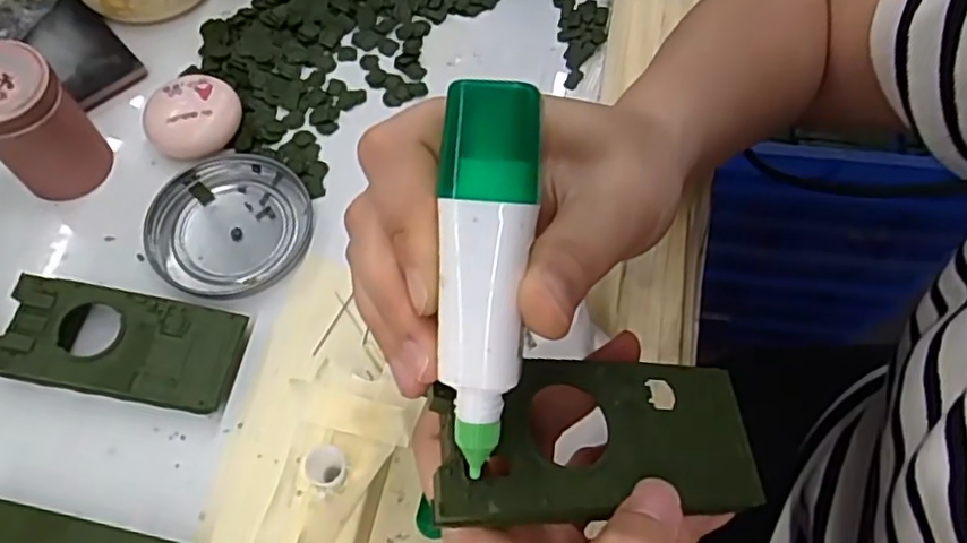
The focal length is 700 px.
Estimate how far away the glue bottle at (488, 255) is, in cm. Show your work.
Endpoints: (493, 80), (473, 479)
Real size ~ 9.9 cm
Apparent size = sqrt((493 - 473)**2 + (479 - 80)**2) = 400 px
Distance = focal length * real size / apparent size = 700 * 9.9 / 400 = 17.3 cm
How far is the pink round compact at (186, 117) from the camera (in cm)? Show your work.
Endpoints: (141, 115), (242, 115)
Real size ~ 5.3 cm
Apparent size = 242 - 141 = 101 px
Distance = focal length * real size / apparent size = 700 * 5.3 / 101 = 36.7 cm
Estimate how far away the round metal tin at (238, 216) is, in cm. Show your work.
Endpoints: (143, 224), (314, 224)
Real size ~ 8.6 cm
Apparent size = 314 - 143 = 171 px
Distance = focal length * real size / apparent size = 700 * 8.6 / 171 = 35.2 cm
